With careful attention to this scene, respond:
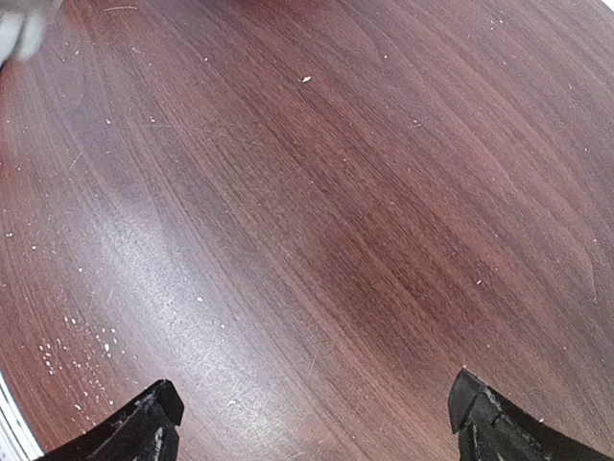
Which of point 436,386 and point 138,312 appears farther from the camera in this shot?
point 138,312

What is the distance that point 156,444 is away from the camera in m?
0.077

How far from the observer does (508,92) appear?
0.173 metres

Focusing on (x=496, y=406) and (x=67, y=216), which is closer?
(x=496, y=406)

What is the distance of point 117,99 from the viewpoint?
0.215 metres

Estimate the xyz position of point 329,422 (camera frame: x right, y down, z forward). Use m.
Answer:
(0.010, 0.112, 0.166)

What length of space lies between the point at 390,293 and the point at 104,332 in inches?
7.78

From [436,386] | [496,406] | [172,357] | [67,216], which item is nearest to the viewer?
[496,406]

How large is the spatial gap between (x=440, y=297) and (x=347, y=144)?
101 mm

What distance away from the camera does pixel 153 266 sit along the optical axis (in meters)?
0.193

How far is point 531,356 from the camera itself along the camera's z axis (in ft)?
0.503

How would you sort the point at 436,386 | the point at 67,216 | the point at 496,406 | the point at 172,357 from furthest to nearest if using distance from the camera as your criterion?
1. the point at 67,216
2. the point at 172,357
3. the point at 436,386
4. the point at 496,406

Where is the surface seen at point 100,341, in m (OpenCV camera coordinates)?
(-0.154, 0.082, 0.193)

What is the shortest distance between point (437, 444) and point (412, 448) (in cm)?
1.6

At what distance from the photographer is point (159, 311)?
18.8 centimetres

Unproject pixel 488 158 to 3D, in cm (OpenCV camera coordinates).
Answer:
(10.5, -4.1, 17.1)

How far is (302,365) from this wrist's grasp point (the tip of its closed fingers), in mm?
84

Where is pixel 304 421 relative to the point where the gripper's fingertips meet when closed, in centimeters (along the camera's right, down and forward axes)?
(-0.6, 5.8, 7.6)

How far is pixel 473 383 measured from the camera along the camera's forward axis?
81mm

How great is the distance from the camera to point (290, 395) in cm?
17.1

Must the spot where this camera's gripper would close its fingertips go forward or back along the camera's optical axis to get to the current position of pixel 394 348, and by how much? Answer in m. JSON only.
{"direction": "forward", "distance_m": 0.074}

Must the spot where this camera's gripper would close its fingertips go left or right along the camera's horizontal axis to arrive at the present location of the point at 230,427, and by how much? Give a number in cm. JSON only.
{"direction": "left", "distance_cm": 5.2}

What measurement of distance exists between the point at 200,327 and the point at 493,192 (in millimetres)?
191

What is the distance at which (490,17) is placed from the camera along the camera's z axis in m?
0.181

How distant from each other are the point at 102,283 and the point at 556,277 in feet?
0.987

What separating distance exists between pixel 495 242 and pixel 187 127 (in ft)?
0.674
